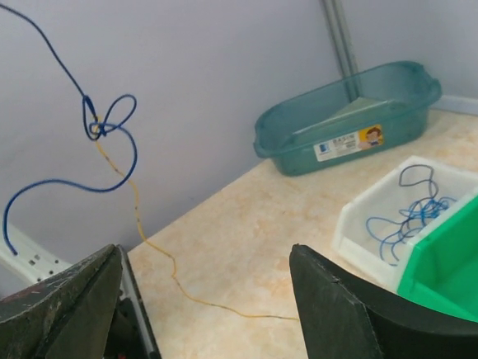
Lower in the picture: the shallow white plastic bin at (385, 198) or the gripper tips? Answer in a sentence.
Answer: In the picture, the gripper tips appear lower than the shallow white plastic bin at (385, 198).
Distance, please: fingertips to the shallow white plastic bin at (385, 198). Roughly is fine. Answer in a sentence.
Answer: The separation between the fingertips and the shallow white plastic bin measures 0.45 meters.
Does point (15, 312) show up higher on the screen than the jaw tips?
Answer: No.
